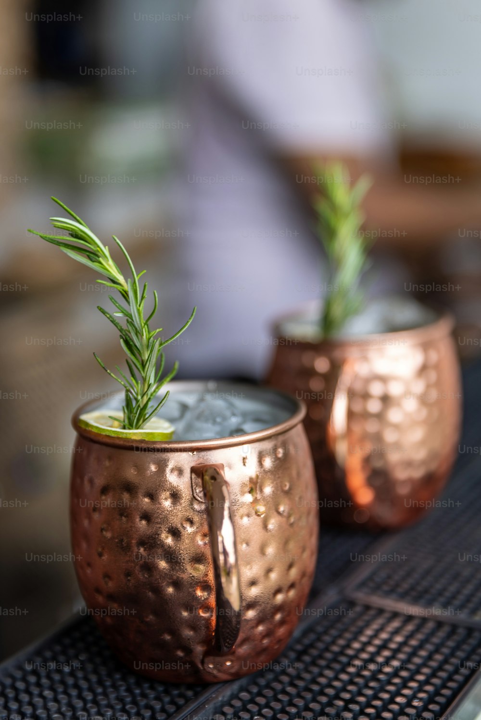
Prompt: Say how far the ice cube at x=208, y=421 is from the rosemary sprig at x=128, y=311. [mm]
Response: 52 mm

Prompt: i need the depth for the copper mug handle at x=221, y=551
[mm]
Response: 426 mm

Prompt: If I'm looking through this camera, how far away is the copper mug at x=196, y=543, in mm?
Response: 435 mm

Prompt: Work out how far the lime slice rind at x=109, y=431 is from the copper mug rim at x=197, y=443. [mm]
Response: 37 mm

